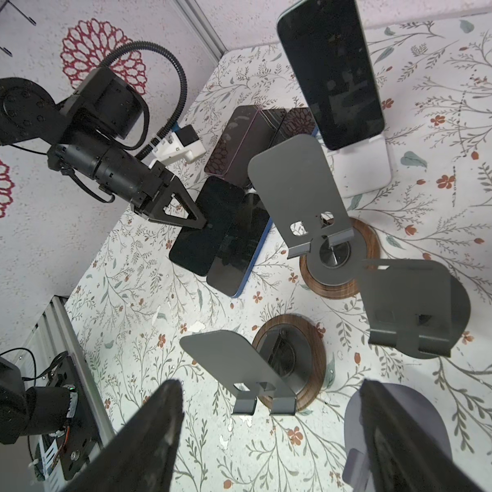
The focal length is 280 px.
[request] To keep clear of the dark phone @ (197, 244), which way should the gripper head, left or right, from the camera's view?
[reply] right
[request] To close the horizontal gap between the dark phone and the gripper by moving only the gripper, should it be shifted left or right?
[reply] left
